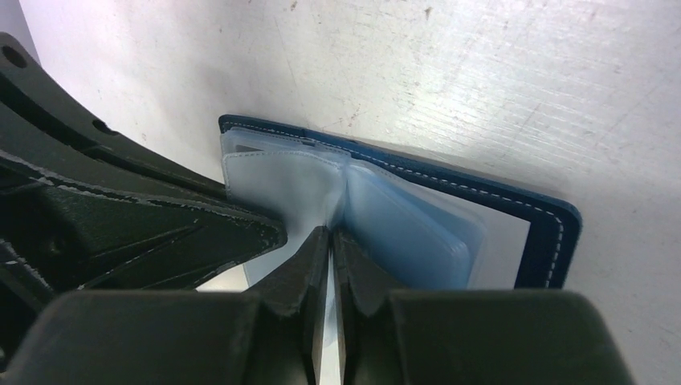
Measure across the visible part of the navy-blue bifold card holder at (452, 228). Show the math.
Actual size ≈ 12.2 cm
Edge pixels: (237, 199), (575, 209)
Size in the image = √((575 - 237)² + (209 - 199)²) = 338 px
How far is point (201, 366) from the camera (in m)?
0.033
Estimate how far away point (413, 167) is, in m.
0.115
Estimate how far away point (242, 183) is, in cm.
14.9
